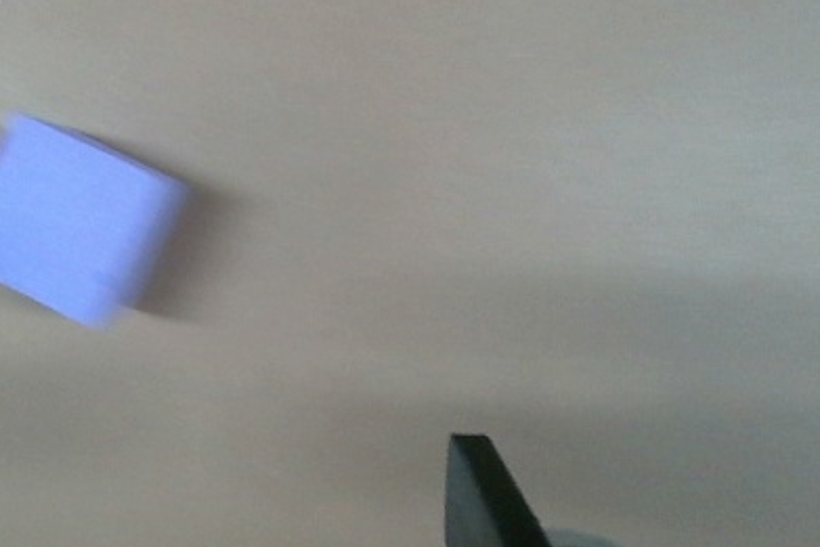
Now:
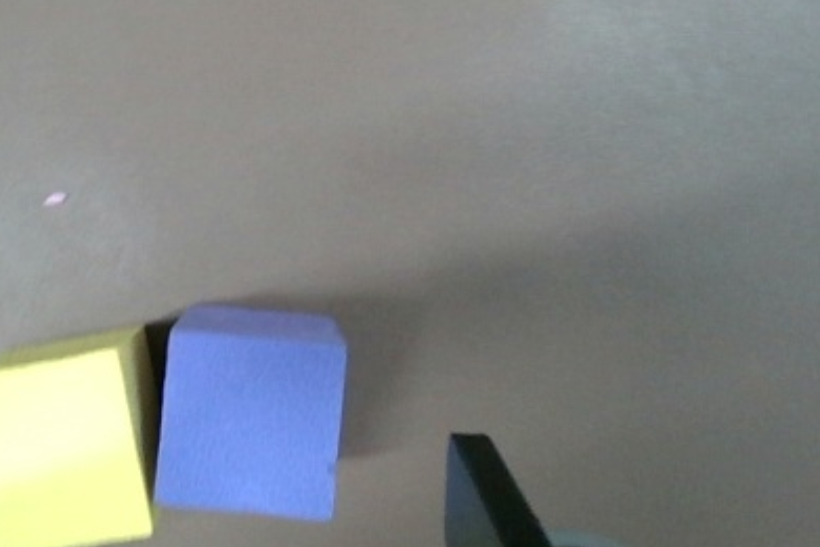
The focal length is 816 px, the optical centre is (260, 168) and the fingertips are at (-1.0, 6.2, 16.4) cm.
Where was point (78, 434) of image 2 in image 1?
out of view
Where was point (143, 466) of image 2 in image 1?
out of view
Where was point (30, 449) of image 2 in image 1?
out of view
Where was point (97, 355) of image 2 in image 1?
out of view
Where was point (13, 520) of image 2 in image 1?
out of view
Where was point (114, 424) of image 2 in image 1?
out of view
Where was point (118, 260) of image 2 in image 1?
[18, 66]
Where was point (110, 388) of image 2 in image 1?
out of view
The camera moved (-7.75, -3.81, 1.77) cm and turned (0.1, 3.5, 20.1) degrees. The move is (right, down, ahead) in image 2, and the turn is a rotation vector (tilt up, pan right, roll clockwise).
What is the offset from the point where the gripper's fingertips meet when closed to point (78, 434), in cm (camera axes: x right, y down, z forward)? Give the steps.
Same point in image 1: out of view, so can't triangulate
Depth: about 27.0 cm
Right of the camera = (x - centre x) * depth / focal length = (78 - 260) * 27.0 / 816 = -6.0 cm
Down from the camera = (y - centre y) * depth / focal length = (434 - 168) * 27.0 / 816 = 8.8 cm
From the fingertips = (right, down, depth) - fingertips = (-6.0, 8.8, 27.0) - (-1.0, 6.2, 16.4) = (-5.0, 2.6, 10.6) cm
Is that point where the fingertips would close? no
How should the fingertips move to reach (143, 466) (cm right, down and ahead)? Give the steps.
Same point in image 1: out of view, so can't triangulate
Depth: about 27.5 cm
Right of the camera = (x - centre x) * depth / focal length = (143 - 260) * 27.5 / 816 = -3.9 cm
Down from the camera = (y - centre y) * depth / focal length = (466 - 168) * 27.5 / 816 = 10.0 cm
From the fingertips = (right, down, depth) - fingertips = (-3.9, 10.0, 27.5) - (-1.0, 6.2, 16.4) = (-2.9, 3.8, 11.1) cm
Is that point where the fingertips would close? no
